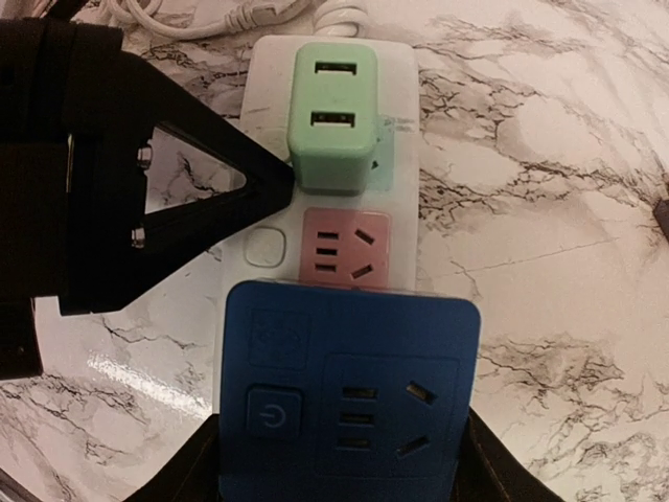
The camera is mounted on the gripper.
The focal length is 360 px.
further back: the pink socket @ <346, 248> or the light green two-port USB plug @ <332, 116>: The pink socket
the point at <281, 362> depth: 3.0 inches
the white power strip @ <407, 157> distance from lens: 5.6 inches
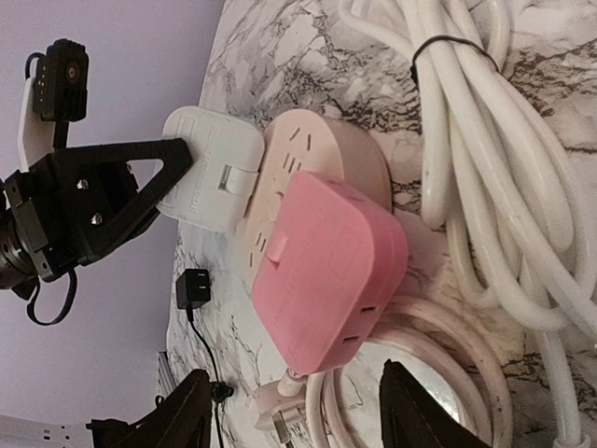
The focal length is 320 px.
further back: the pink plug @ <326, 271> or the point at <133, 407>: The point at <133, 407>
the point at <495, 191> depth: 2.7 inches
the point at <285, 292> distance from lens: 4.6 inches
